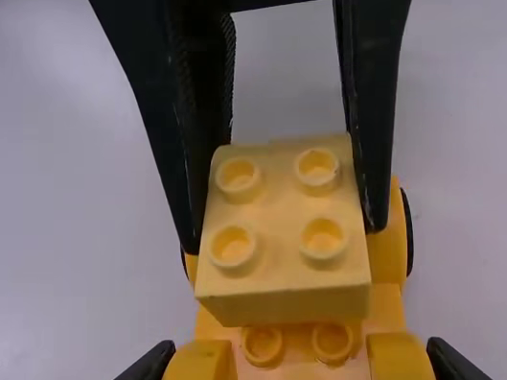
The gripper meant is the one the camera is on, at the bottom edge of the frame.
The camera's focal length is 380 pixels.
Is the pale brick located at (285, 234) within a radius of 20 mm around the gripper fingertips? no
